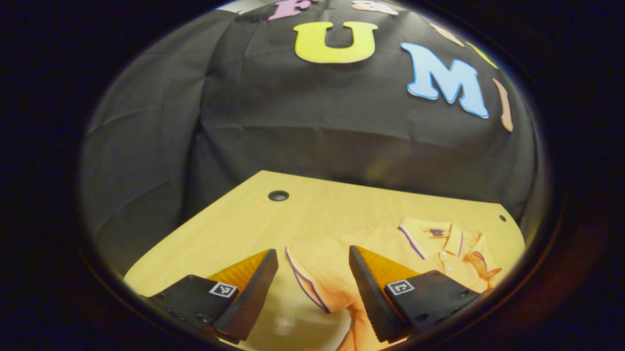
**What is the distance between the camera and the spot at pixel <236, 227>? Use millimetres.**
281

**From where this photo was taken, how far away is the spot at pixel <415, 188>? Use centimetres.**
48.3

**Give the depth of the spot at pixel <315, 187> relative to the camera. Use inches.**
18.5

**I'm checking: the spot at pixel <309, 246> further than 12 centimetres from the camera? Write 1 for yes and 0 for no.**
1

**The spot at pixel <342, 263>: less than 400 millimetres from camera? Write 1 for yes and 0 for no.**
1

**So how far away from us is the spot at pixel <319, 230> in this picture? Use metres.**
0.295

